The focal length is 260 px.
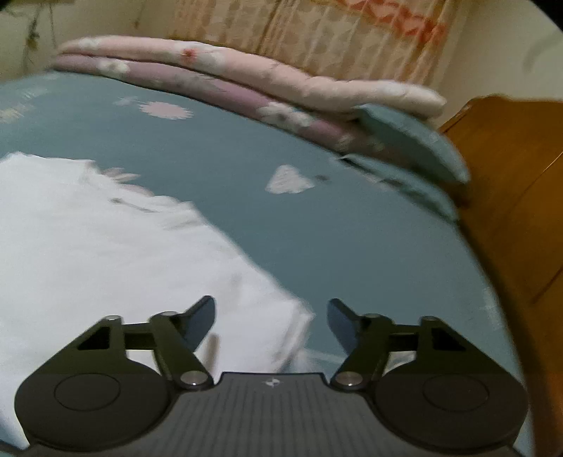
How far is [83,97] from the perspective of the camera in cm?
52.1

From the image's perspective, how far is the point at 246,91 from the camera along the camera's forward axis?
74.2 centimetres

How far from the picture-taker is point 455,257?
0.50m

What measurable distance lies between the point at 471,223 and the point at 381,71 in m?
1.71

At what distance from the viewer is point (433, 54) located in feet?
4.62

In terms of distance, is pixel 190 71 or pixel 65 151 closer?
pixel 65 151

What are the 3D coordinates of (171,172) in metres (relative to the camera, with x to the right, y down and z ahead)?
(-0.151, -0.105, 0.359)

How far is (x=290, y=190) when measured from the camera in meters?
0.44

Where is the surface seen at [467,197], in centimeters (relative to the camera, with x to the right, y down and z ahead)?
(64.0, -14.9, 68.2)

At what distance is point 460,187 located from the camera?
68.3 centimetres

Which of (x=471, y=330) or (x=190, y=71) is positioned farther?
(x=190, y=71)

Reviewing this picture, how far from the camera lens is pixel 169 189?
1.057 feet

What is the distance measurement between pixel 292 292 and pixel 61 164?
367 millimetres

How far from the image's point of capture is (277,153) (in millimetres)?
572

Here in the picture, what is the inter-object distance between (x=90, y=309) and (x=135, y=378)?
152 mm

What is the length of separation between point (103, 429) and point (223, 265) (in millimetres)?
220

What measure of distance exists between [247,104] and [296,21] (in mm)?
1658

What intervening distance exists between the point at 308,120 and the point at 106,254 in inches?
27.97

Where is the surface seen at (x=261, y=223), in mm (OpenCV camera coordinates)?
(-15, -25, 337)

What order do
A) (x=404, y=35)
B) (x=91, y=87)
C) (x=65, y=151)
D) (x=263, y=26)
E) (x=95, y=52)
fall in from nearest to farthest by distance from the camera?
(x=65, y=151) < (x=91, y=87) < (x=95, y=52) < (x=404, y=35) < (x=263, y=26)

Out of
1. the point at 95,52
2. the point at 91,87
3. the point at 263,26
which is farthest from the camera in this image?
the point at 263,26

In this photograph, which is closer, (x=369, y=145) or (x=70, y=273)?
(x=70, y=273)

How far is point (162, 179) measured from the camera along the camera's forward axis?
0.34 m
